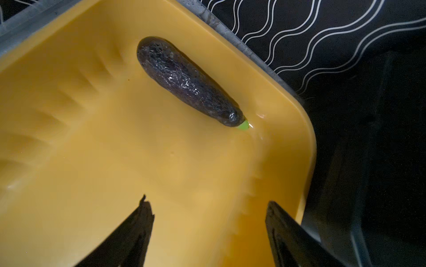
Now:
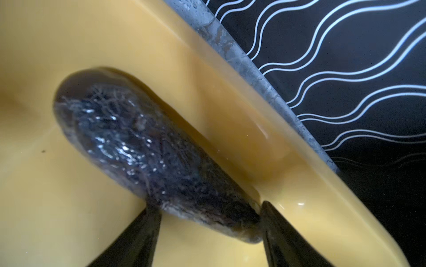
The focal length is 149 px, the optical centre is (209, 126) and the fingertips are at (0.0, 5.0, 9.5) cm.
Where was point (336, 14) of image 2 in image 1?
out of view
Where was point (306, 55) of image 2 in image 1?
[267, 23]
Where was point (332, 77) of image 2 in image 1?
[285, 35]
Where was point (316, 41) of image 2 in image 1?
[270, 11]
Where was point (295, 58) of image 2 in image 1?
[262, 26]
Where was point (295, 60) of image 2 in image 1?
[262, 28]
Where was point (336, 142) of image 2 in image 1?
[304, 84]
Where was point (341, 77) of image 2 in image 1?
[291, 33]
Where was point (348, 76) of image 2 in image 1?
[294, 31]
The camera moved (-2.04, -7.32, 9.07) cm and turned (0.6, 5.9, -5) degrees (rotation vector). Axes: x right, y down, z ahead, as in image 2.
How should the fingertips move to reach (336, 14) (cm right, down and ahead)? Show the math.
In image 1: out of view, so can't triangulate
Depth ≈ 12.2 cm
Right of the camera ≈ 10.5 cm
Down from the camera ≈ -8.6 cm
Offset = (right, down, depth) - fingertips = (10.5, -8.6, 12.2) - (0.0, 5.0, 9.5) = (10.5, -13.6, 2.7) cm
Would the fingertips close on that exact spot? no
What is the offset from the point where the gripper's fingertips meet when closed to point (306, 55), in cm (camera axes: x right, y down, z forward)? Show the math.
In image 1: (267, 23)
Lens distortion: small
Without the rotation = (267, 23) rotated by (-0.6, -5.9, 5) degrees = (258, 34)
Shift in x = 258 - 306 = -48 px
Pixels from centre = 258 - 209 = 49 px
Depth = (focal length * move right - pixels from centre * move ahead) / shift = (149 * (-2.04) - 49 * 9.07) / (-48) = (-303.96 - 444.43) / (-48) = -748.39 / (-48) = 15.6 cm
Right of the camera ≈ 10.1 cm
Down from the camera ≈ -6.9 cm
Offset = (right, down, depth) - fingertips = (10.1, -6.9, 15.6) - (0.0, 5.0, 9.5) = (10.1, -11.9, 6.1) cm
Would the fingertips close on that exact spot? no
